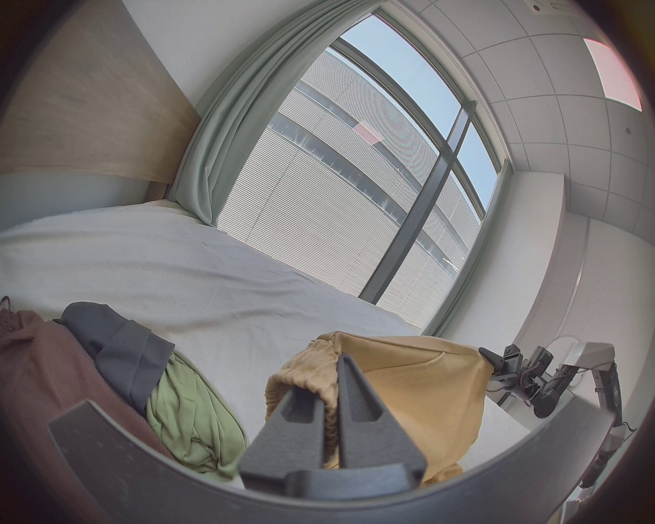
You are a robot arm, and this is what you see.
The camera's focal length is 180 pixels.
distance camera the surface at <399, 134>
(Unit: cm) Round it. 119 cm.
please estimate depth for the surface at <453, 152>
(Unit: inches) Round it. 50 in.
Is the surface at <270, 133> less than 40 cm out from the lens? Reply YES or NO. NO.
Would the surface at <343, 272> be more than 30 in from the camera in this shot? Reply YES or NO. YES.
